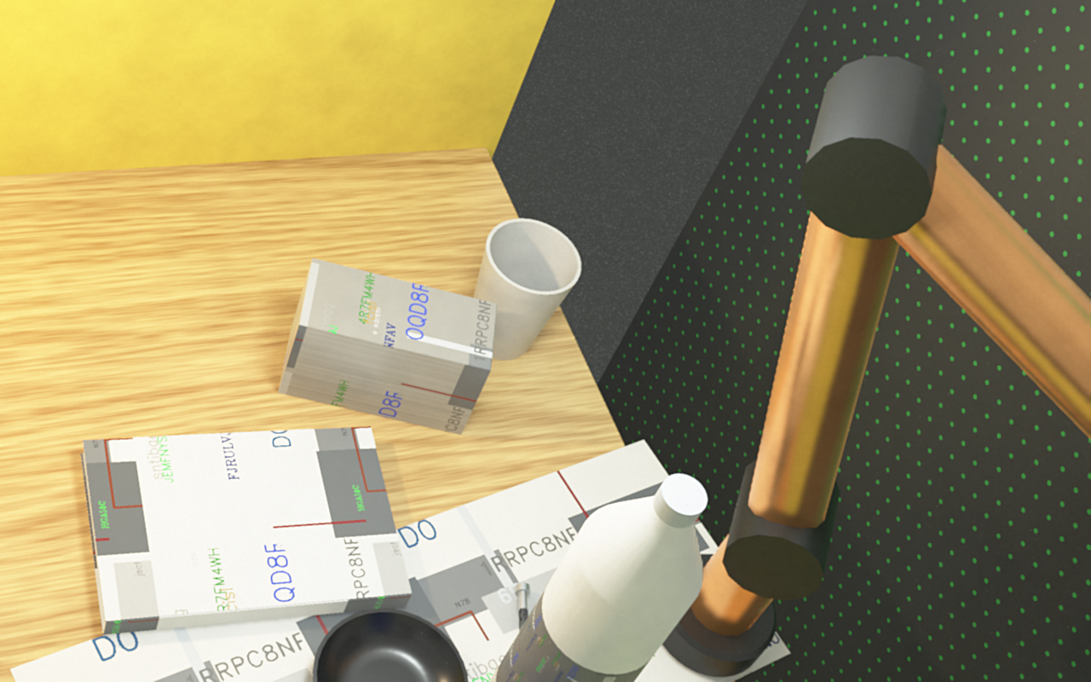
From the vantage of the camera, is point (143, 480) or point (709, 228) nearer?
point (143, 480)

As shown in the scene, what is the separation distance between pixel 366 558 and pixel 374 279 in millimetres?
234

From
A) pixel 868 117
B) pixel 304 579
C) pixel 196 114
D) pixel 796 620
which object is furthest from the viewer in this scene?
pixel 796 620

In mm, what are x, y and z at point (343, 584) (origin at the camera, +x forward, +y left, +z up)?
(1246, 154, -185)

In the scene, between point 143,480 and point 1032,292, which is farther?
point 143,480

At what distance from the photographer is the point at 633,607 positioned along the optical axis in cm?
104.7

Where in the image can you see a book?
(239,528)

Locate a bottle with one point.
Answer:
[614,592]

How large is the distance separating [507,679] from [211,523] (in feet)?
0.84

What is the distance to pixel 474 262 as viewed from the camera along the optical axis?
1524 millimetres

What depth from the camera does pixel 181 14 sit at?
52.85 inches

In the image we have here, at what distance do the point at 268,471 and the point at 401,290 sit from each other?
185 millimetres

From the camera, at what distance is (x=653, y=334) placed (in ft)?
6.55

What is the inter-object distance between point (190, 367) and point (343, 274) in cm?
14.9

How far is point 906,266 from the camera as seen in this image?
1.57 m

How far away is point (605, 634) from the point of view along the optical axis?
3.516 feet

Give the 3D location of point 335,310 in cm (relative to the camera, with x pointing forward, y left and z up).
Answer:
(131.4, 16.9, 2.4)

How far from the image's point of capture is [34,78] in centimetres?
134.0

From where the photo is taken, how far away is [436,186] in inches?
61.86
